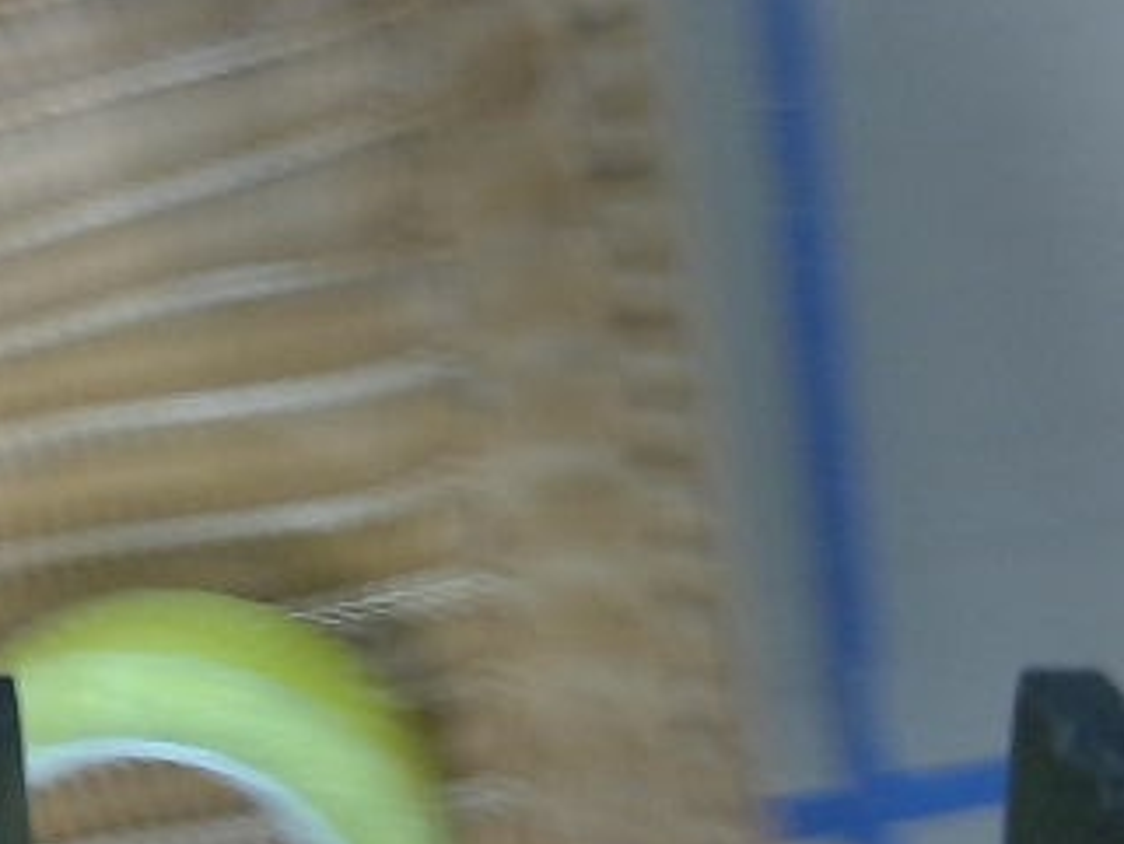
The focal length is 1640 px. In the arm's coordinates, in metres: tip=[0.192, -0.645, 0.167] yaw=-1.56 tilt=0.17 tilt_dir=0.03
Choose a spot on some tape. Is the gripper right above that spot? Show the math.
Tape: pixel (201, 681)
Spot straight below the gripper: (479, 486)
Error right in the picture ≈ -0.051 m
Error up in the picture ≈ -0.031 m
Picture right, in the arm's axes = (cos(yaw), sin(yaw)) = (cos(-1.56), sin(-1.56)) = (0.011, -1.000)
Picture up, in the arm's axes = (-sin(yaw), cos(yaw)) = (1.000, 0.011)
Move = error right × picture right + error up × picture up = -0.051 × (0.011, -1.000) + (-0.031) × (1.000, 0.011) = (-0.032, 0.051) m
New position = tip + move = (0.192, -0.645) + (-0.032, 0.051) = (0.160, -0.594) m
Distance to move = √((-0.032)² + 0.051²) = 0.060 m
Lined up (within 0.02 m)? 0.060 ≥ 0.02, so no
